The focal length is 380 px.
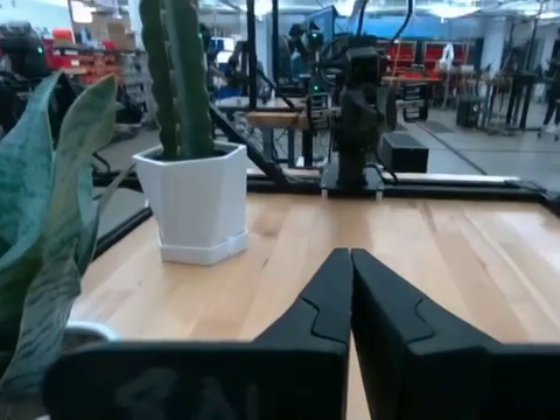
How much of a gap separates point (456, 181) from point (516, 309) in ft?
1.413

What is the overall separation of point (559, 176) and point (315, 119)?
3.832 meters

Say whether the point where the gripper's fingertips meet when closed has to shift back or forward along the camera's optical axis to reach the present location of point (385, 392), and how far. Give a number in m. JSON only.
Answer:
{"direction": "back", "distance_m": 0.038}

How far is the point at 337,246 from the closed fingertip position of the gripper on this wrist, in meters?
0.445

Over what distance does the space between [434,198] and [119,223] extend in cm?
56.8

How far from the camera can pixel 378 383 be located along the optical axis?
74 millimetres

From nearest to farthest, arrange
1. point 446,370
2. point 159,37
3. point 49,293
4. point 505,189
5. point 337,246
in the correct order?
point 446,370
point 49,293
point 159,37
point 337,246
point 505,189

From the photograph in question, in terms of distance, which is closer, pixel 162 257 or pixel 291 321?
pixel 291 321

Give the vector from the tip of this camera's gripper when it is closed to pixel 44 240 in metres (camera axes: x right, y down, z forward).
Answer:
(-0.128, -0.004, 0.076)

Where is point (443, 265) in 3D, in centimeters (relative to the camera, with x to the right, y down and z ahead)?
(21.6, 7.3, 48.1)

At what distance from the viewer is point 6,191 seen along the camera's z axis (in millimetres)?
217

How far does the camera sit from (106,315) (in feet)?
1.349

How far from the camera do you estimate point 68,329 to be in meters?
0.278

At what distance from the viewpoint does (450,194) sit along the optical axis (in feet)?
2.348

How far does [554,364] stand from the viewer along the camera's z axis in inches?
1.28

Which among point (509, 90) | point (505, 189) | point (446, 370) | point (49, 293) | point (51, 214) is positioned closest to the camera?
point (446, 370)

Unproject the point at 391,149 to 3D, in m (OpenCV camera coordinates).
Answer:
(0.765, -0.412, 2.533)

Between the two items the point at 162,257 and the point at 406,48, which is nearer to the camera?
the point at 162,257

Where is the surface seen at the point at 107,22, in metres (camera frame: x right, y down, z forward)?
(-1.974, -2.163, 4.501)

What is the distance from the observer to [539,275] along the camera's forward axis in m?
0.446

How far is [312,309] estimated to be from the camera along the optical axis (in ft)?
0.228

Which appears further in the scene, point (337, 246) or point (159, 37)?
point (337, 246)

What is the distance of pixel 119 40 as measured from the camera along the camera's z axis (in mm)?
4565

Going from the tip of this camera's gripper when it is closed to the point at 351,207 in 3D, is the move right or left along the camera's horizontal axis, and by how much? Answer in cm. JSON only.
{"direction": "right", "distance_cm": 11.4}

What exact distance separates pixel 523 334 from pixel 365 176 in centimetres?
44.9

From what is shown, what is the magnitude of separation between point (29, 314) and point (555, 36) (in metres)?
6.060

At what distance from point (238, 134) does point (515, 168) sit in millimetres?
3807
